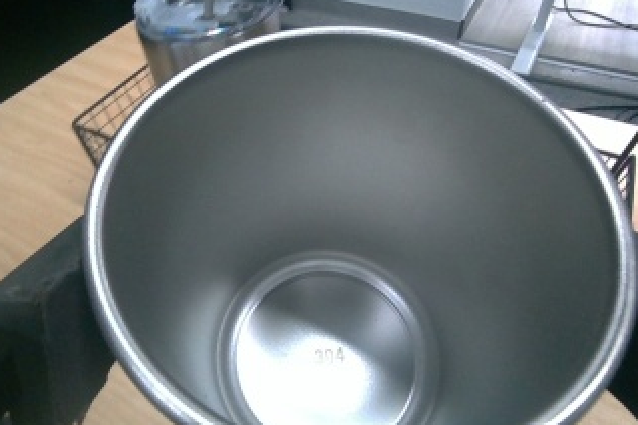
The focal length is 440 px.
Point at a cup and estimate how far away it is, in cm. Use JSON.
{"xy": [358, 245], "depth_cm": 11.7}
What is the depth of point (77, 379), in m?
0.067
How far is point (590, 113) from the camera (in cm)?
139.7
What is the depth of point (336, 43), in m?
0.091
